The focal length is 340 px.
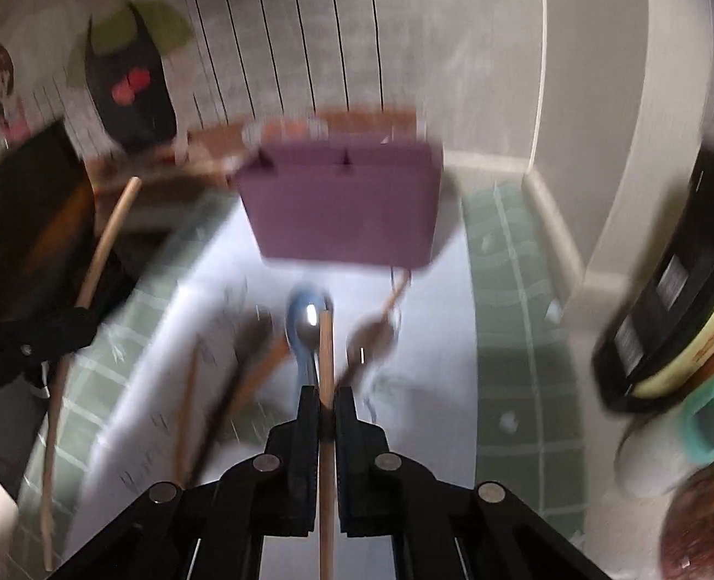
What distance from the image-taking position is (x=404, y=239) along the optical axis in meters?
0.296

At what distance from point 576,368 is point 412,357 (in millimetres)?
139

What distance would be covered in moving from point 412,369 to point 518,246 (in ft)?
0.556

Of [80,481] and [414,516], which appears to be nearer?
[414,516]

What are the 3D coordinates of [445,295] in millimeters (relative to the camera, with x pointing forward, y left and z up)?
(302, -82, -4)

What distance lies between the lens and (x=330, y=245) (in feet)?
1.034

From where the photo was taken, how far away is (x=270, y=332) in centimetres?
28.4

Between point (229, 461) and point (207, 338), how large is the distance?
0.121 meters

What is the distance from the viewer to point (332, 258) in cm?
32.7

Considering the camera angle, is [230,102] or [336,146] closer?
[336,146]

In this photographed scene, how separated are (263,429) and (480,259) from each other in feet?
0.848

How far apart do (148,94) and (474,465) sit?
1.840ft

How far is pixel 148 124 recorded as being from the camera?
1.258 ft

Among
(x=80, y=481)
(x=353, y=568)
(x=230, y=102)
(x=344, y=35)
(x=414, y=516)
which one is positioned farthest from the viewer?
(x=230, y=102)

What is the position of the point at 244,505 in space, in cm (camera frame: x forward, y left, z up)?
(5.7, 2.3, -4.5)

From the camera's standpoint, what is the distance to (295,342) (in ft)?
0.866

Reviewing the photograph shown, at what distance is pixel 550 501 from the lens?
162 mm

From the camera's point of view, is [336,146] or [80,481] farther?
[336,146]

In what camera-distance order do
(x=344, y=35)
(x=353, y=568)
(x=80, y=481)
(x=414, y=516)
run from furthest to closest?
1. (x=344, y=35)
2. (x=80, y=481)
3. (x=353, y=568)
4. (x=414, y=516)

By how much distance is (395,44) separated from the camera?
0.953 feet

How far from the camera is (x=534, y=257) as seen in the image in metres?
0.293

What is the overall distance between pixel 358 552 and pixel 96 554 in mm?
173

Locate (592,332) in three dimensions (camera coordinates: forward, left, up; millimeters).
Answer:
(254, -218, -35)
